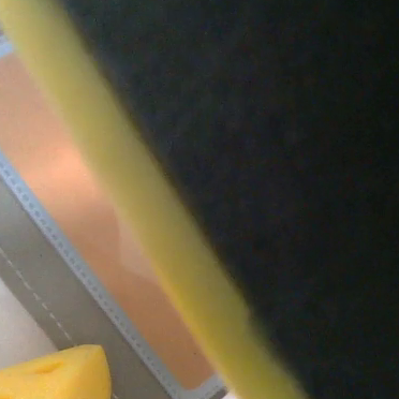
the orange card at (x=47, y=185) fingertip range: 0.06 m
